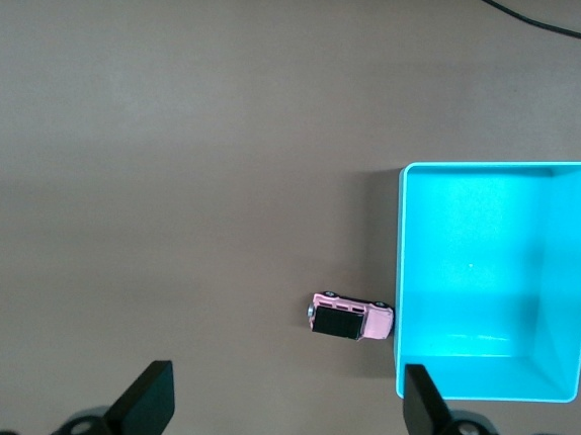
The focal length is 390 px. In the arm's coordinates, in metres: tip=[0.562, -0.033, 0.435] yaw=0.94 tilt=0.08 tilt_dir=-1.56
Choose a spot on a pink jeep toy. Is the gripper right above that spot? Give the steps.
Pink jeep toy: at (334, 315)
Where the gripper would land: (326, 223)
Gap right in the picture ≈ 0.011 m
Gap up in the picture ≈ -0.120 m
Picture right, in the arm's axes = (cos(yaw), sin(yaw)) = (cos(0.94), sin(0.94)) = (0.590, 0.808)
Picture up, in the arm's axes = (-sin(yaw), cos(yaw)) = (-0.808, 0.590)
Move = gap right * picture right + gap up * picture up = 0.011 * (0.590, 0.808) + (-0.120) * (-0.808, 0.590) = (0.103, -0.062) m
Target = tip + move = (0.562, -0.033) + (0.103, -0.062) = (0.665, -0.095) m
Distance to move = sqrt(0.103^2 + (-0.062)^2) = 0.120 m
Lined up (within 0.02 m)? 0.120 >= 0.02, so no
